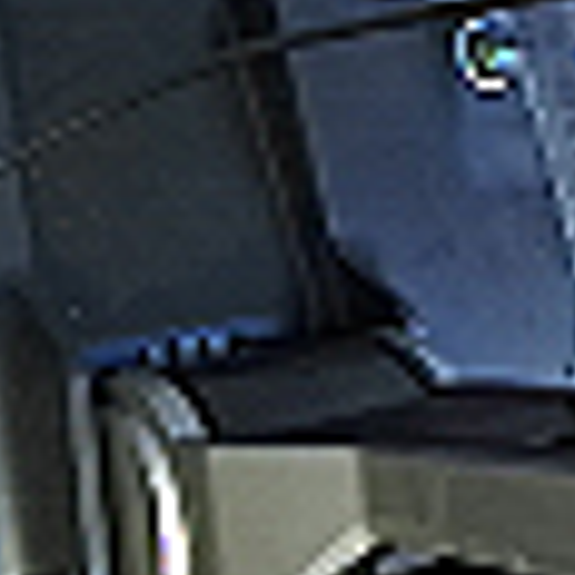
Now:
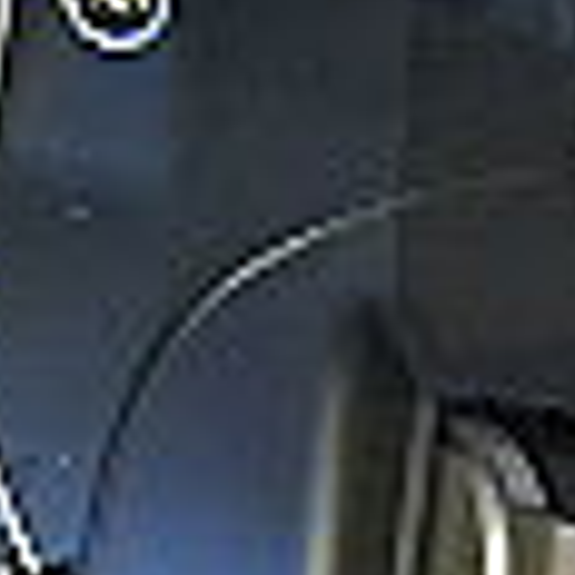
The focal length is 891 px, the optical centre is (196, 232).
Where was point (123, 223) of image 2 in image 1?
out of view
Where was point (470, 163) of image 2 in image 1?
[93, 113]
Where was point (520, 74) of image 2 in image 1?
[125, 12]
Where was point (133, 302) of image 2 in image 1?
out of view
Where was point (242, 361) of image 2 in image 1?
out of view
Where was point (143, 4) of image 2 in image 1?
out of view
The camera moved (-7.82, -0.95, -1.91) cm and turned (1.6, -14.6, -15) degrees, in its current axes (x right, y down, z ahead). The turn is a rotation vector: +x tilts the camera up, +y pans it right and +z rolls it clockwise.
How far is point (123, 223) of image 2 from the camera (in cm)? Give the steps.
Same point in image 1: out of view, so can't triangulate
Depth ≈ 43.9 cm
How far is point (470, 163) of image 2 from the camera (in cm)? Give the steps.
Same point in image 1: (93, 113)
Lens distortion: small
Without the rotation = (93, 113) rotated by (-1.6, 14.6, 15) degrees = (350, 144)
Disparity in x = 350 − 470 = -120 px
Pixels from centre = 350 − 196 = 154 px
Depth = (focal length × move right − pixels from centre × move ahead) / disparity = (891 × (-7.82) − 154 × (-1.91)) / (-120) = (-6967.62 − (-294.14)) / (-120) = -6673.48 / (-120) = 55.6 cm
